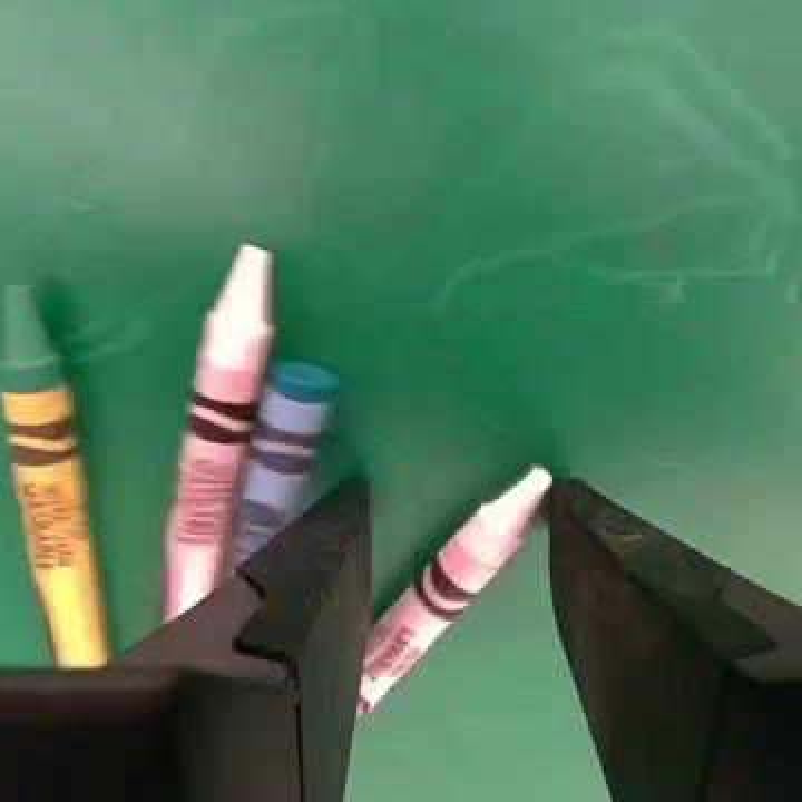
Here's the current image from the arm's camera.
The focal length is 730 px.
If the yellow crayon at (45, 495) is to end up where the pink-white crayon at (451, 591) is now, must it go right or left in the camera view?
right
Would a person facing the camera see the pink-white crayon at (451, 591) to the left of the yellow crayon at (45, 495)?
yes
